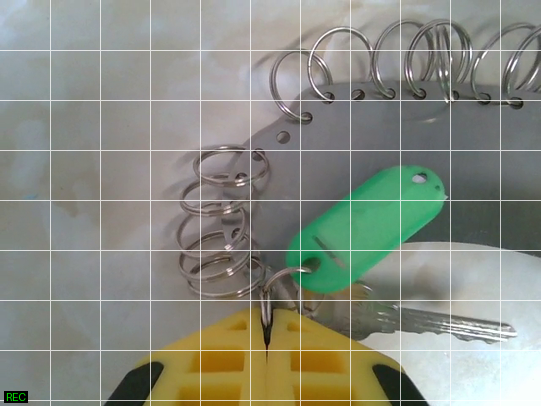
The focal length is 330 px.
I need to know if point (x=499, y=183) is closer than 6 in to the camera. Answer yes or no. Yes
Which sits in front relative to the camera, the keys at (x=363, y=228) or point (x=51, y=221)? The keys at (x=363, y=228)
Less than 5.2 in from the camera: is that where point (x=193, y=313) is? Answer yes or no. Yes
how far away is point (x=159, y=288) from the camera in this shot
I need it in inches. ~4.2 in
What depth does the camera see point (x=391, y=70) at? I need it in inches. ~4.4 in
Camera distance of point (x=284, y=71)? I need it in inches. ~4.5 in
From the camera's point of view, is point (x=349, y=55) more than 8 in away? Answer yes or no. No
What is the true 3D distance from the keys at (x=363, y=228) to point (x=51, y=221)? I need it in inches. ~4.1 in
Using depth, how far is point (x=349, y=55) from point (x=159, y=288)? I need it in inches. ~4.0 in
